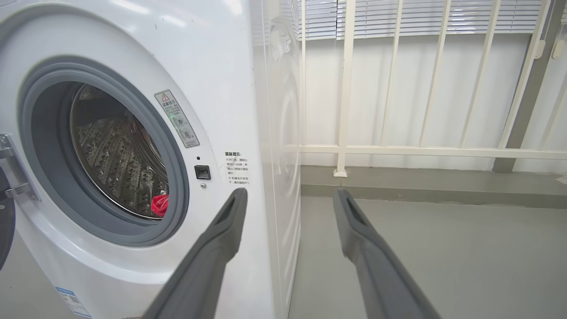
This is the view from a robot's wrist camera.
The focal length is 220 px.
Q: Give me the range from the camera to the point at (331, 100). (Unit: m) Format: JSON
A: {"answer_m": 1.012}
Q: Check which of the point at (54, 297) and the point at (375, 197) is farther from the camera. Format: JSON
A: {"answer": "point at (375, 197)"}
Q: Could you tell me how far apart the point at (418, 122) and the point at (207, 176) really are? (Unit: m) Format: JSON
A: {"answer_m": 1.045}
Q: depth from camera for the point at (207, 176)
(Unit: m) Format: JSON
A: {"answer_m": 0.309}
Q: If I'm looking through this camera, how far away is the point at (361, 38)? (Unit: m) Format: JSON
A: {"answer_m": 0.913}
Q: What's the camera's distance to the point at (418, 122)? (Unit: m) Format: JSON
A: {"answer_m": 1.015}
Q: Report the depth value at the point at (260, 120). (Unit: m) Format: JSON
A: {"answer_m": 0.260}
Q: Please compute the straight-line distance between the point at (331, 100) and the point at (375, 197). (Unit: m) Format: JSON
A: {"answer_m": 0.507}
